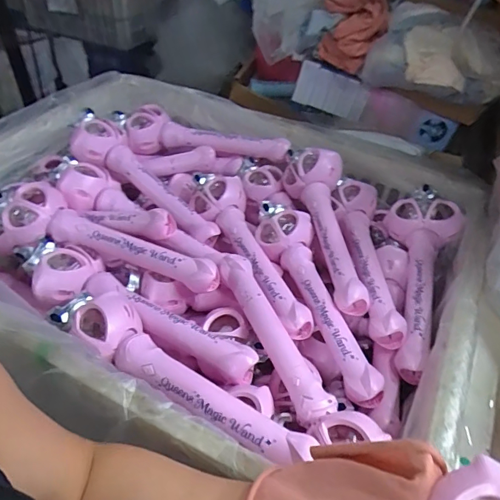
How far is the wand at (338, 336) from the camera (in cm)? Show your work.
Opposite edges: (274, 212), (381, 397)
Real span ≈ 31.8 cm
Apparent span = √((381 - 274)² + (397 - 212)²) = 214 px
Focal length ≈ 430 px
Depth = focal length × real span / apparent span = 430 × 31.8 / 214 = 63.9 cm
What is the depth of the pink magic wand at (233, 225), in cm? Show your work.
Opposite edges: (194, 179), (312, 334)
Real span ≈ 31.4 cm
Apparent span = √((312 - 194)² + (334 - 179)²) = 195 px
Depth = focal length × real span / apparent span = 430 × 31.4 / 195 = 69.2 cm
